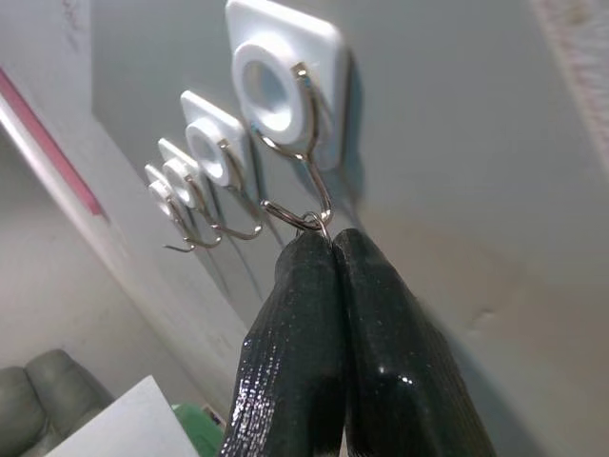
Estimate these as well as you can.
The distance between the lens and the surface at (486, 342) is 0.102 m.
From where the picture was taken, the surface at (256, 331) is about 0.064 m away.
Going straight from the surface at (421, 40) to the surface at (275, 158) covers 0.071 m.
